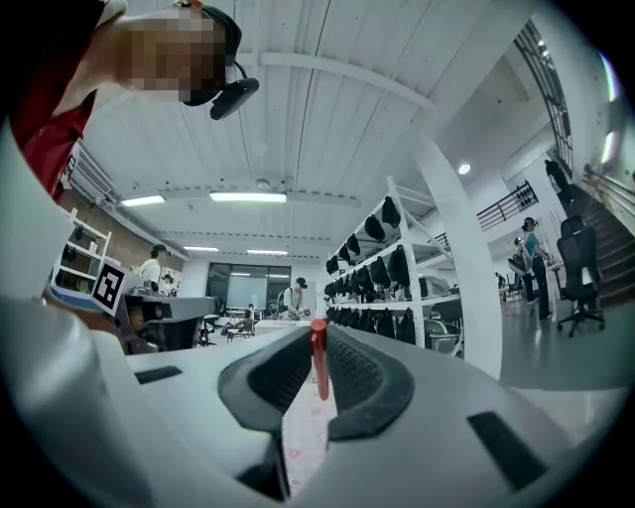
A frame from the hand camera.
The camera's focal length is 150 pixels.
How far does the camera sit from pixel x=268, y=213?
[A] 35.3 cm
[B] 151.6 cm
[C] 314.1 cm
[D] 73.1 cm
C
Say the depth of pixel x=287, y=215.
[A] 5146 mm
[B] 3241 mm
B
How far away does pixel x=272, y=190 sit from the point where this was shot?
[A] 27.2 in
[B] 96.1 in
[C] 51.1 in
B
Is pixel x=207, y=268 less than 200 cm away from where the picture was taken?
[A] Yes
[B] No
B
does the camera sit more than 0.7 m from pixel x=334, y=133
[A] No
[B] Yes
B
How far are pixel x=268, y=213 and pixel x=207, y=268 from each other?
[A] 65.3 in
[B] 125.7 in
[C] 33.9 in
B
